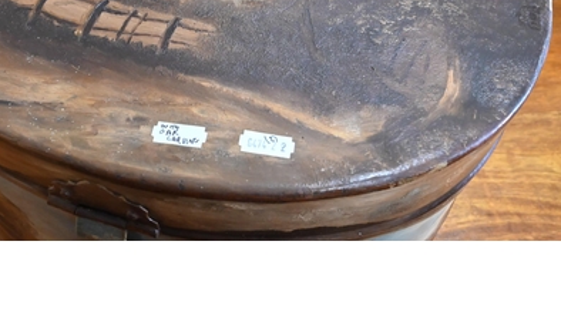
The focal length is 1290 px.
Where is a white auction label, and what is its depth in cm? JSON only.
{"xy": [180, 134], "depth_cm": 67.7}
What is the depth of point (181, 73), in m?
0.70
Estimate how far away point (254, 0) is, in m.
0.74
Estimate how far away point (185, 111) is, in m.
0.69
